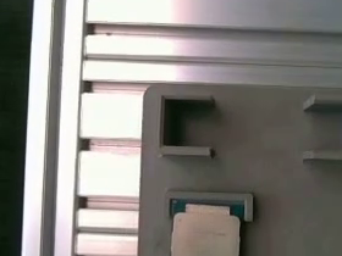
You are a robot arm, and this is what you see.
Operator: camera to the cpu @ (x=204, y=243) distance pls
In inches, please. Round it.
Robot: 12 inches.
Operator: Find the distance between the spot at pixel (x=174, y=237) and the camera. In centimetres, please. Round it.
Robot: 31 centimetres.
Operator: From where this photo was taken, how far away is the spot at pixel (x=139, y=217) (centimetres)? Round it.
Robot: 33 centimetres.
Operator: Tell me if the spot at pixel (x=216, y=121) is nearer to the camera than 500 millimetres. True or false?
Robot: True.
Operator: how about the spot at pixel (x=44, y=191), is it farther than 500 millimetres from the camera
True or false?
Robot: False.
